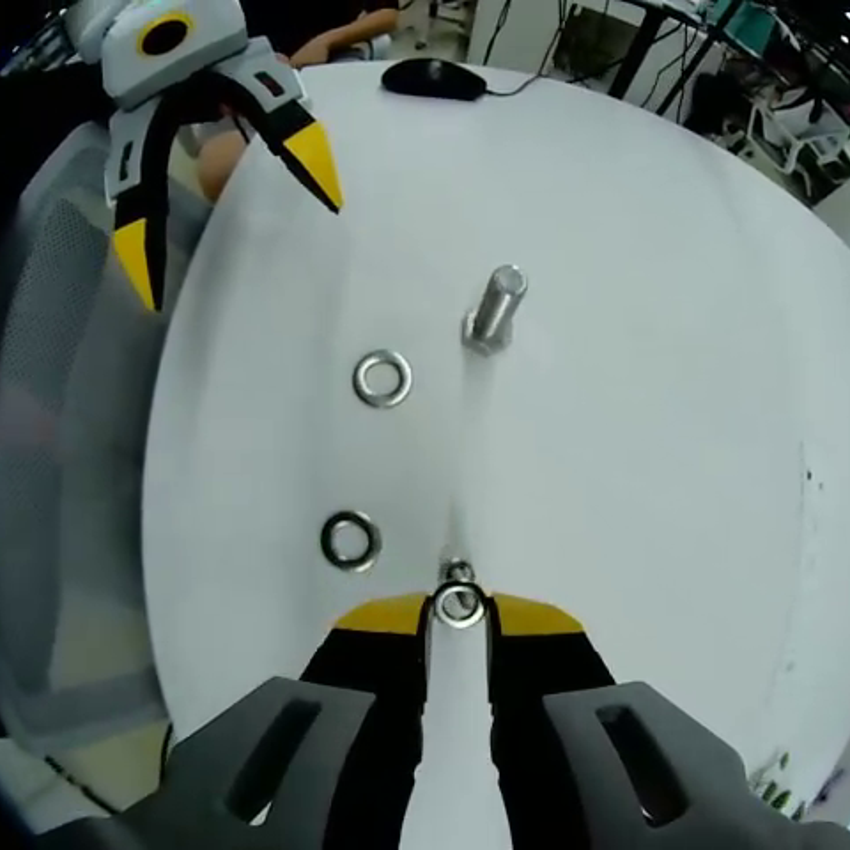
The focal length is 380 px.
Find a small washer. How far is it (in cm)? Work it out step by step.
Position in the image: (381, 358)
Opposite edges: (382, 349), (382, 408)
Size in pixels = 408 - 349 = 59 px
Physical size ≈ 3.7 cm
Distance from the camera = focal length · physical size / size in pixels = 380 · 3.7 / 59 = 23.8 cm
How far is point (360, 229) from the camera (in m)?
0.24
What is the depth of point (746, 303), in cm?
26.8
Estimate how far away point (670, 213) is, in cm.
27.5
